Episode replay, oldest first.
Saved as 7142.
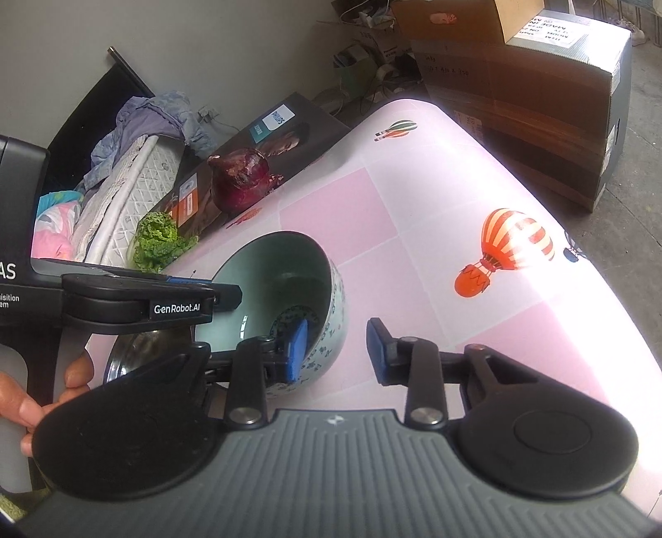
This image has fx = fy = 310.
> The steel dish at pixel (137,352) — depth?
Approximately 240 millimeters.
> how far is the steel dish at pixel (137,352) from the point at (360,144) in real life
Approximately 325 millimeters.
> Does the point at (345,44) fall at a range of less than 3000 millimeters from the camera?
Yes.
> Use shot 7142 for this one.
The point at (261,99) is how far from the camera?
Approximately 1499 millimeters.
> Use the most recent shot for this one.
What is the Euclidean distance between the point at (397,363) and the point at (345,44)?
Approximately 1722 millimeters.
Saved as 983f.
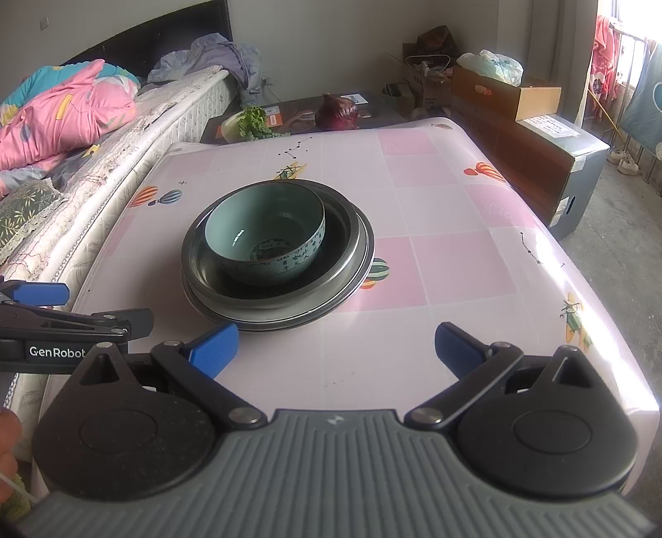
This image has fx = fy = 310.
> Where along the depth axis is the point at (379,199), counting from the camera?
Approximately 406 millimeters.
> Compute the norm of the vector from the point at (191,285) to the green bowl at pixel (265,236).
Approximately 99 millimeters.
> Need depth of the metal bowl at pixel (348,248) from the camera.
Approximately 265 millimeters.
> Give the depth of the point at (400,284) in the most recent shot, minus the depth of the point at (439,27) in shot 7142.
-254 millimeters.
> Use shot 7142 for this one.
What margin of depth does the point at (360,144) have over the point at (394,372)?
Approximately 246 millimeters.
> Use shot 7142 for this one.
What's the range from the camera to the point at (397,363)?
Approximately 93 millimeters.
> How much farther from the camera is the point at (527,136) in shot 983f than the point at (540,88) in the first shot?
309 millimeters.
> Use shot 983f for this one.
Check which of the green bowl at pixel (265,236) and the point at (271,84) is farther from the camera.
The point at (271,84).
